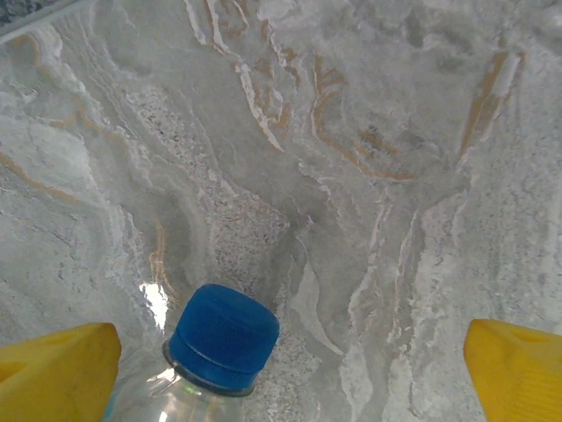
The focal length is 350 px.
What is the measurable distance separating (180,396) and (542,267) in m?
0.15

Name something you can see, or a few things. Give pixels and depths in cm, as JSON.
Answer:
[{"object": "blue cap", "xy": [224, 338], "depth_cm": 9.6}]

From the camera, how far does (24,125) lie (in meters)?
0.15

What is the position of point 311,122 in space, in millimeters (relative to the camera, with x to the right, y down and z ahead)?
(11, -37, 145)

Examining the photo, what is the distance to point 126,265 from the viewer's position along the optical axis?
0.462ft

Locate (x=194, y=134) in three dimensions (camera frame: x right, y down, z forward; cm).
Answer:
(-3.8, -3.2, 14.5)

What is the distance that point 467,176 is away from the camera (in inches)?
5.57

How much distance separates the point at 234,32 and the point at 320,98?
0.05m

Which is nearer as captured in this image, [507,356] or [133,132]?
[507,356]

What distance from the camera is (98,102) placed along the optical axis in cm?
14.7

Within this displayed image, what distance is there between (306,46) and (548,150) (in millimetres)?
111

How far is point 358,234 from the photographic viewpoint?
0.460 ft

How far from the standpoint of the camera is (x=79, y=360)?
78mm

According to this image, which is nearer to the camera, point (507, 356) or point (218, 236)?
point (507, 356)

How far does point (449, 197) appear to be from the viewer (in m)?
0.14

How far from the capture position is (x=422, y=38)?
147mm

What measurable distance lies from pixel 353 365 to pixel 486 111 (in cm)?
11.8
